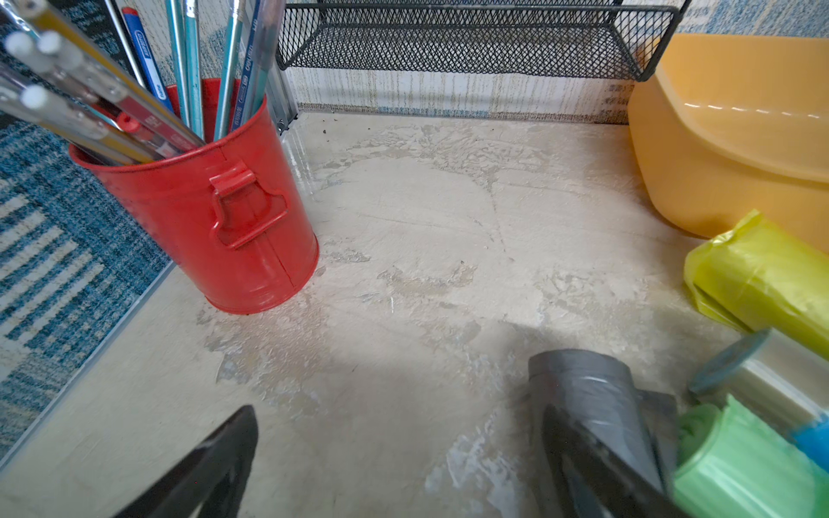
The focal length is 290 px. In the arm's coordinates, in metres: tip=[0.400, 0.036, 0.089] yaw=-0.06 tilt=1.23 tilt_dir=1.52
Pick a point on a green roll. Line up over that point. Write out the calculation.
Green roll: at (744, 475)
Going straight down, the gripper lands at: (405, 458)
Offset right in the picture ≈ 0.118 m
Offset up in the picture ≈ -0.012 m
Picture right, in the arm's axes = (cos(yaw), sin(yaw)) = (cos(-0.06), sin(-0.06)) = (0.998, -0.060)
Picture up, in the arm's axes = (-sin(yaw), cos(yaw)) = (0.060, 0.998)
Move = offset right * picture right + offset up * picture up = 0.118 * (0.998, -0.060) + (-0.012) * (0.060, 0.998) = (0.117, -0.019) m
New position = tip + move = (0.400, 0.036) + (0.117, -0.019) = (0.517, 0.017) m
Distance to move = sqrt(0.117^2 + (-0.019)^2) = 0.119 m
Already lined up (within 0.02 m)? 0.119 >= 0.02, so no
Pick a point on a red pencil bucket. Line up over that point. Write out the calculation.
Red pencil bucket: at (214, 202)
Going straight down, the gripper lands at: (405, 458)
Offset right in the picture ≈ -0.087 m
Offset up in the picture ≈ 0.080 m
Picture right, in the arm's axes = (cos(yaw), sin(yaw)) = (cos(-0.06), sin(-0.06)) = (0.998, -0.060)
Picture up, in the arm's axes = (-sin(yaw), cos(yaw)) = (0.060, 0.998)
Move = offset right * picture right + offset up * picture up = -0.087 * (0.998, -0.060) + 0.080 * (0.060, 0.998) = (-0.082, 0.085) m
New position = tip + move = (0.400, 0.036) + (-0.082, 0.085) = (0.318, 0.121) m
Distance to move = sqrt((-0.082)^2 + 0.085^2) = 0.118 m
Already lined up (within 0.02 m)? 0.118 >= 0.02, so no
